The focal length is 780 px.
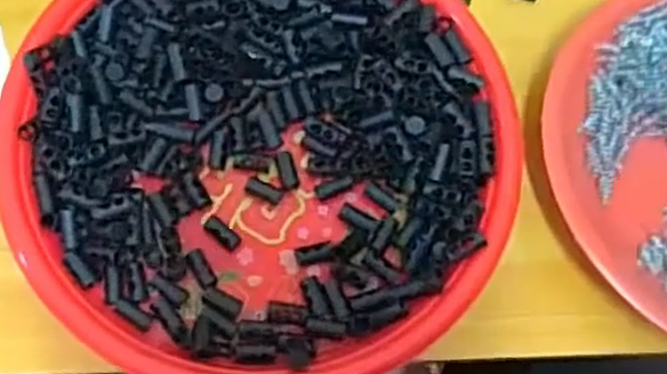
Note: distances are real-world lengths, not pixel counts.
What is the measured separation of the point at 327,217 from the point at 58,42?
157 mm

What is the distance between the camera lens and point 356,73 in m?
0.387

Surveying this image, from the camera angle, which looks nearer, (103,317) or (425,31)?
(103,317)

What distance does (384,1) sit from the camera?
0.399 metres

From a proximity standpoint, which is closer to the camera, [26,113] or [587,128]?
[26,113]

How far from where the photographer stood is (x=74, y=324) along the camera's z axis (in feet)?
1.080

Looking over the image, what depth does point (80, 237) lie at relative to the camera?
0.351 metres

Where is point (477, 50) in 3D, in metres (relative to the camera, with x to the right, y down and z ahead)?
(0.071, -0.068, 0.389)

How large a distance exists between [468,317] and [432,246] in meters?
0.045

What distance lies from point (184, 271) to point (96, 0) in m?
0.145

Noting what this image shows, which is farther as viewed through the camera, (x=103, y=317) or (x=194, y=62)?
(x=194, y=62)

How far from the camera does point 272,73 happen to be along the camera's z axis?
15.14 inches

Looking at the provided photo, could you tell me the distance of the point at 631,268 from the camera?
0.375 metres

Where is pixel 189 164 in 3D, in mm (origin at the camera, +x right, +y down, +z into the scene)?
(-70, -11, 374)

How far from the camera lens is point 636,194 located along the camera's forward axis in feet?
1.302

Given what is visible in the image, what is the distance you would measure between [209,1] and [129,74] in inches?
2.19

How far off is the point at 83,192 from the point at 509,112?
20.4 centimetres

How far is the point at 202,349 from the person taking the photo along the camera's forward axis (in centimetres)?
33.7

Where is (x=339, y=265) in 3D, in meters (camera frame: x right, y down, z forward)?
(0.003, 0.036, 0.361)

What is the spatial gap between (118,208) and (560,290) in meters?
0.219

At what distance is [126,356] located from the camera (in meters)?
0.330
